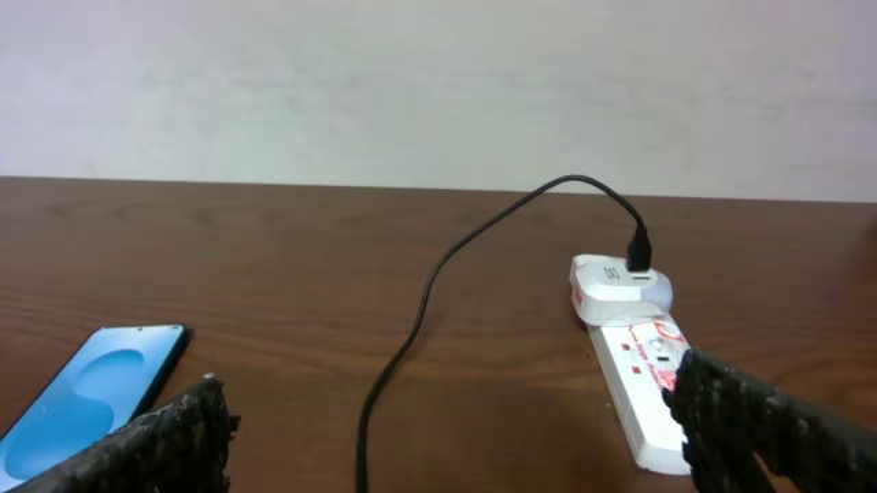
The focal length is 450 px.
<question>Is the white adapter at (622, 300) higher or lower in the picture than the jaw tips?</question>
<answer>Higher.</answer>
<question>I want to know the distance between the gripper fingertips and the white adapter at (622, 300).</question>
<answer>10.5in.</answer>
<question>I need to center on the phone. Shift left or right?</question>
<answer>Left.</answer>
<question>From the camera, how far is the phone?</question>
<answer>12.1in.</answer>
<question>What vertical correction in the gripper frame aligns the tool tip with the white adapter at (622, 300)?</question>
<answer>4.0in down.</answer>
